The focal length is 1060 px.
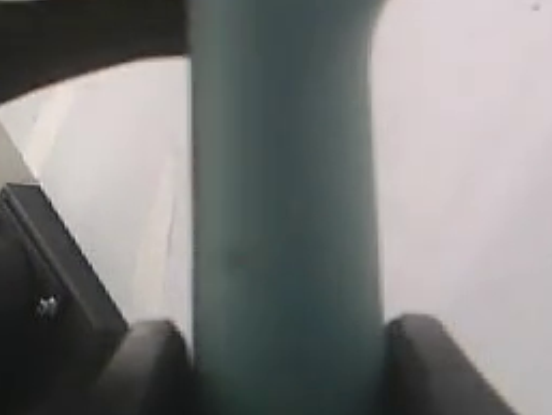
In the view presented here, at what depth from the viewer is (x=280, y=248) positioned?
10.3 centimetres

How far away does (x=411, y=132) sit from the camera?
351 millimetres

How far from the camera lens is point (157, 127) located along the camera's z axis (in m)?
0.456

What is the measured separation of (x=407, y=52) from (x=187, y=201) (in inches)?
4.87

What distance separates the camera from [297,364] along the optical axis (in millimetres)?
103

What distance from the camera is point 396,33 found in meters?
0.360

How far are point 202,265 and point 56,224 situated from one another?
0.404m

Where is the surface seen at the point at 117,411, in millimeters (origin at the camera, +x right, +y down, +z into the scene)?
(-14, 18, 98)

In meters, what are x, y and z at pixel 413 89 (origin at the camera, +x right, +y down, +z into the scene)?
(0.046, -0.040, 0.352)

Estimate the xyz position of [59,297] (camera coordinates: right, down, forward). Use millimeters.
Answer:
(-95, 39, 469)

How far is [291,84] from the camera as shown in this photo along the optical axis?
0.338 ft

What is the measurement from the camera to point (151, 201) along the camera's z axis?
45.4 cm

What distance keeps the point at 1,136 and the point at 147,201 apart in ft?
0.464

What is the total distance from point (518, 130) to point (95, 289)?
22.2 cm

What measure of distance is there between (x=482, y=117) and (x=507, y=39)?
25mm

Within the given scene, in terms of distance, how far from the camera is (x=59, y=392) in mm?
464

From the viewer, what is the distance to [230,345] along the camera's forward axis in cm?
10.4
